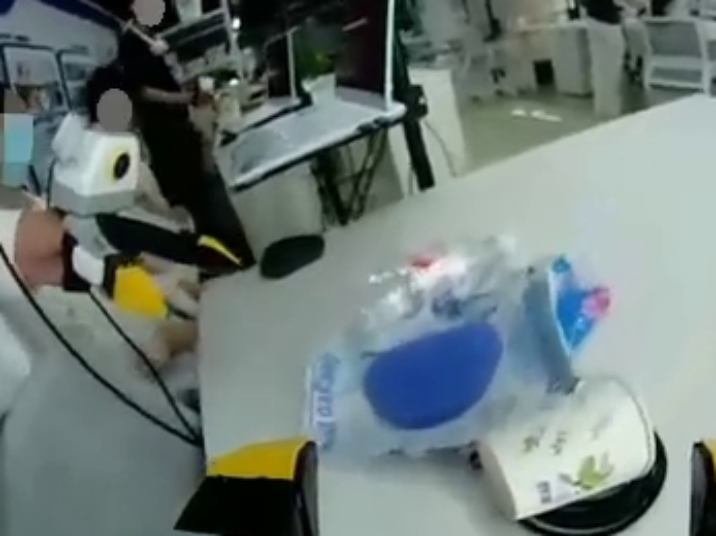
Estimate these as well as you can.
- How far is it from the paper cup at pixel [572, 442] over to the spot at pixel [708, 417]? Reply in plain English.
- Roughly 0.131 m.
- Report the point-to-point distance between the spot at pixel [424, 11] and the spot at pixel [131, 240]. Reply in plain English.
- Somewhere around 5.197 m.
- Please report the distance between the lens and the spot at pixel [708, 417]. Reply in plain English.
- 0.211 m, roughly.
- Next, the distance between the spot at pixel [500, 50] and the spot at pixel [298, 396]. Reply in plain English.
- I get 4.755 m.
